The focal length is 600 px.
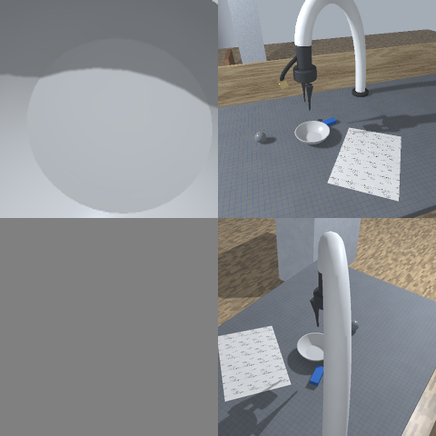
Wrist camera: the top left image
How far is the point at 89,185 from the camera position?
246 mm

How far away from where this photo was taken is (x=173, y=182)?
0.789 ft

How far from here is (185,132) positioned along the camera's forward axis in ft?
0.766

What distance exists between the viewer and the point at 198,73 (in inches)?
8.82
